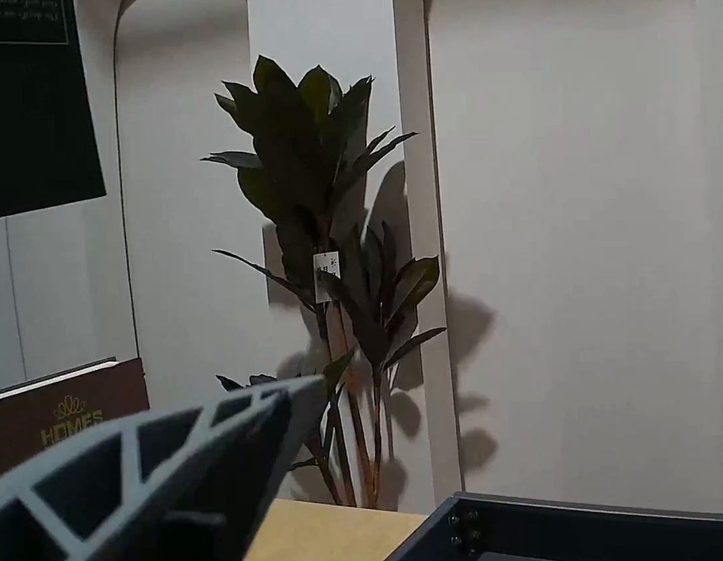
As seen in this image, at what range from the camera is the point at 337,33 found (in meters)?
1.80

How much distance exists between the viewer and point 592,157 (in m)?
1.66

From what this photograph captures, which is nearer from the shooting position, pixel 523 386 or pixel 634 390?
pixel 634 390

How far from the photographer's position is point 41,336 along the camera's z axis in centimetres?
260.4

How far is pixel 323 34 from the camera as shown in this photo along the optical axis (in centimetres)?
182.2

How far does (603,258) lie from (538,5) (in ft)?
2.42

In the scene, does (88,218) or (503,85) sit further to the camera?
(88,218)

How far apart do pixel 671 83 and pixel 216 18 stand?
154.0 cm

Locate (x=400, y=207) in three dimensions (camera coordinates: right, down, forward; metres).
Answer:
(0.090, -0.189, 1.765)

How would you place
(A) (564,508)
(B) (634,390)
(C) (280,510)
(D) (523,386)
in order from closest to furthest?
(A) (564,508) < (C) (280,510) < (B) (634,390) < (D) (523,386)

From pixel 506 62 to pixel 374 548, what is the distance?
55.00 inches

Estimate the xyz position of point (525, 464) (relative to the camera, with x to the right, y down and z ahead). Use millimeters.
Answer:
(465, 561, 1900)

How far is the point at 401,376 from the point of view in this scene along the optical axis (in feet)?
6.05

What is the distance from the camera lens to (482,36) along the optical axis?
178.0 centimetres

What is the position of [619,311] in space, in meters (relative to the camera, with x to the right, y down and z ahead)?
(0.686, 0.102, 1.684)

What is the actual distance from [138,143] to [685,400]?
6.798ft

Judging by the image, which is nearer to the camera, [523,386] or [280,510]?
[280,510]

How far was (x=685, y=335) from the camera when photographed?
5.229ft

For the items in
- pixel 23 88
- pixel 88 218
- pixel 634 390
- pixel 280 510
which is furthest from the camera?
pixel 88 218

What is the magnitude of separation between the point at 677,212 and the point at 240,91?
113.9 cm

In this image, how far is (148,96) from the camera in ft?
8.01

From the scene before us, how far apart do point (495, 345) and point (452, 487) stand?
0.44m

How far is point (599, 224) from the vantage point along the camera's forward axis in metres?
1.68
